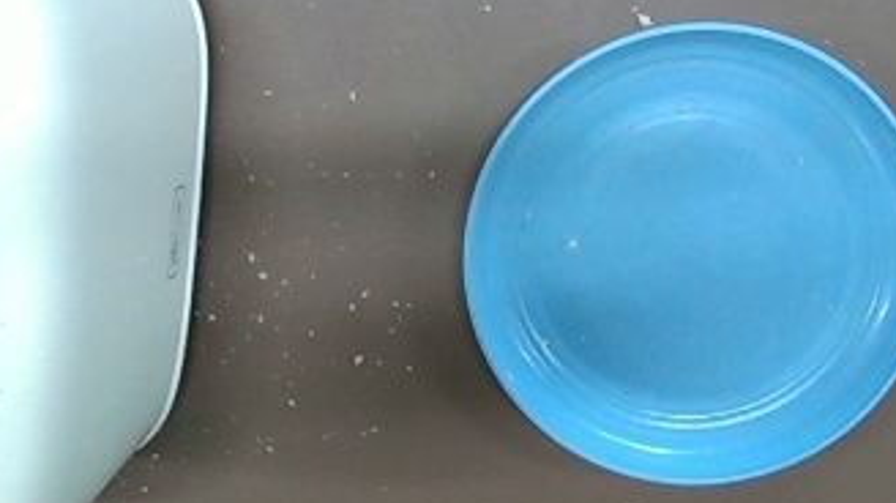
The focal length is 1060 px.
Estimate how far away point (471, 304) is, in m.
0.45
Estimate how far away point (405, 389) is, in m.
0.47
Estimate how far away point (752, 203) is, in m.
0.46
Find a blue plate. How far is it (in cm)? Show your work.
Location: (700, 250)
Endpoints: (700, 25), (700, 482)
Size in pixels = 482 - 25 = 457 px
Real size ~ 19.7 cm
Depth = focal length * real size / size in pixels = 1060 * 19.7 / 457 = 45.7 cm
